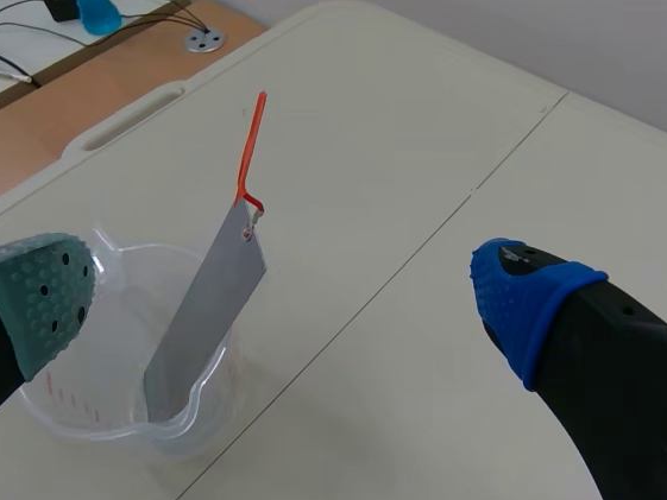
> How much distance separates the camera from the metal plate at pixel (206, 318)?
20.2 cm.
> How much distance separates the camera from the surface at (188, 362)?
21.4 cm.
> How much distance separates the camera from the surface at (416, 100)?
39.7 cm.
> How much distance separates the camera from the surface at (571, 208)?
33.1 cm.
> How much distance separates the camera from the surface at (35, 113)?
72.4 cm.
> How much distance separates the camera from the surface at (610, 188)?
33.9 cm.
